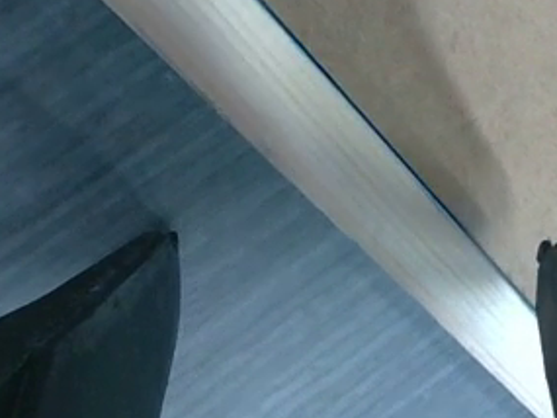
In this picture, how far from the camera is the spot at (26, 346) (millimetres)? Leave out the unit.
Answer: 96
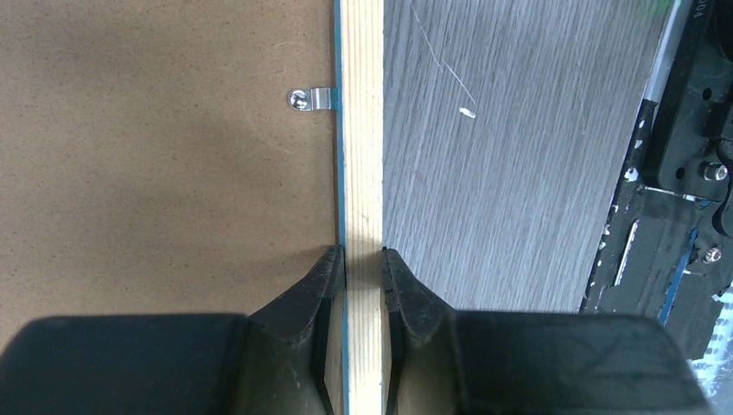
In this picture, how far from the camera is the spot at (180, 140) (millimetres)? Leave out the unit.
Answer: 127
